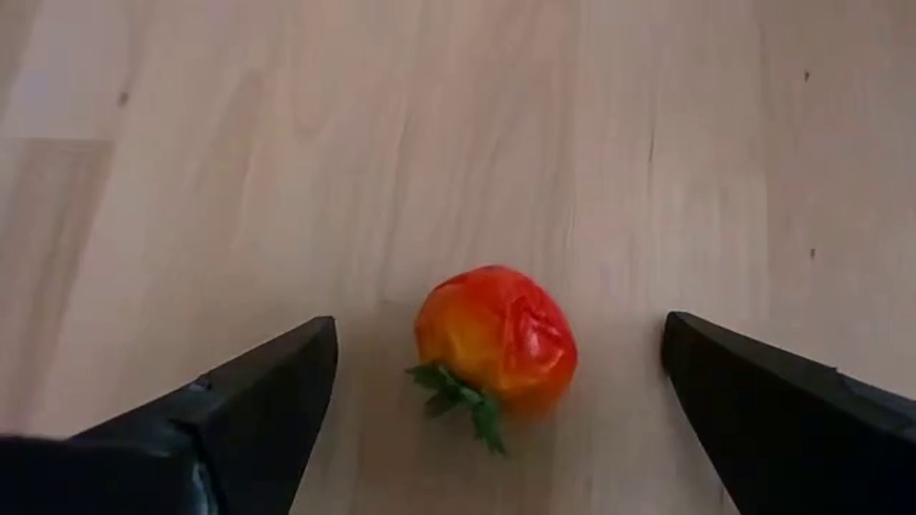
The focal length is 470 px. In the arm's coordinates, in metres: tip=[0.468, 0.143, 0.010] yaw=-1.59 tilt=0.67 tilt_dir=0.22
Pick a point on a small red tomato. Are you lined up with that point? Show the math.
Small red tomato: at (494, 335)
Going straight down, the gripper lands at: (502, 338)
Error right in the image ≈ 0.000 m
Error up in the image ≈ -0.002 m
Image right, in the arm's axes = (cos(yaw), sin(yaw)) = (cos(-1.59), sin(-1.59)) = (-0.019, -1.000)
Image up, in the arm's axes = (-sin(yaw), cos(yaw)) = (1.000, -0.019)
Move = error right × image right + error up × image up = 0.000 × (-0.019, -1.000) + (-0.002) × (1.000, -0.019) = (-0.002, 0.000) m
New position = tip + move = (0.468, 0.143) + (-0.002, 0.000) = (0.466, 0.143) m
Distance to move = √((-0.002)² + 0.000²) = 0.002 m
Lined up (within 0.02 m)? 0.002 < 0.02, so yes
